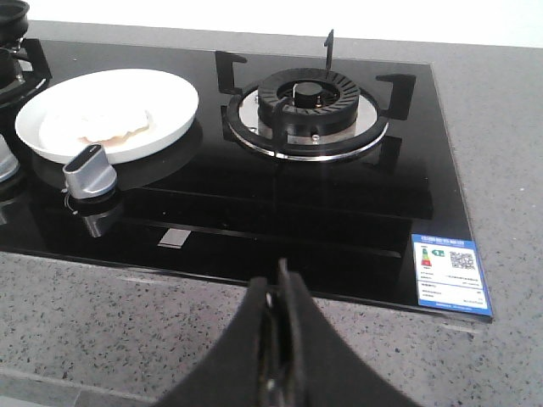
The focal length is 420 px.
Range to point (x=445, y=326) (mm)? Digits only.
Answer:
275
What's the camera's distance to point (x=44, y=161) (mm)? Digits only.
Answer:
411
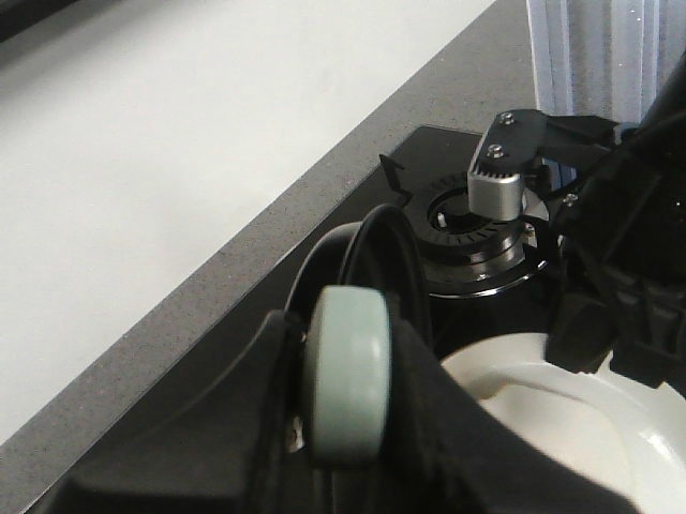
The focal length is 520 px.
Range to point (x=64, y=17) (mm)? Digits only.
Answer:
463
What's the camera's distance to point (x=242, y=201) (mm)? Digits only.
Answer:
665
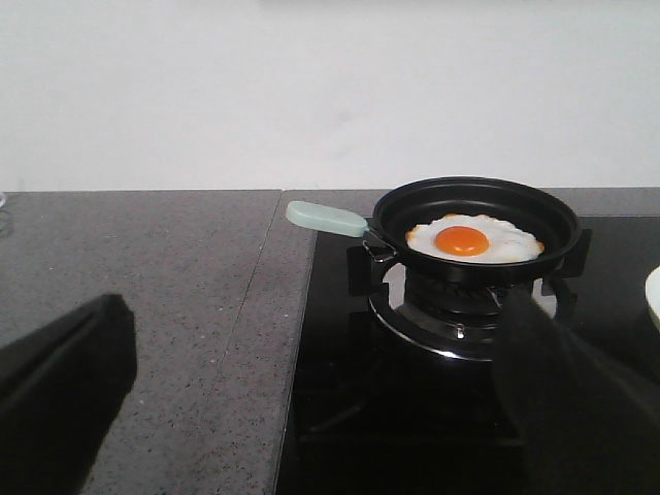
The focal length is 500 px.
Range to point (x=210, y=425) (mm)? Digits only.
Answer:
352
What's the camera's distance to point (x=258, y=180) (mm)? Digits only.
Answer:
726
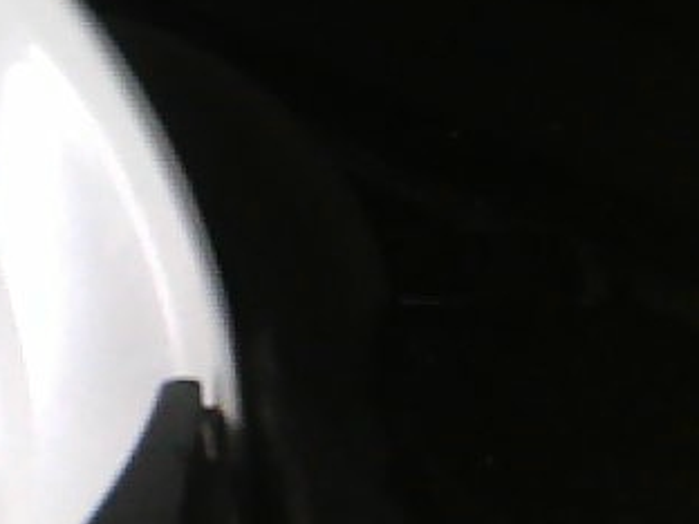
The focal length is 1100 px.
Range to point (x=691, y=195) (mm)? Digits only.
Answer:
186
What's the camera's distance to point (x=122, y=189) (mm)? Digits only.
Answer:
128
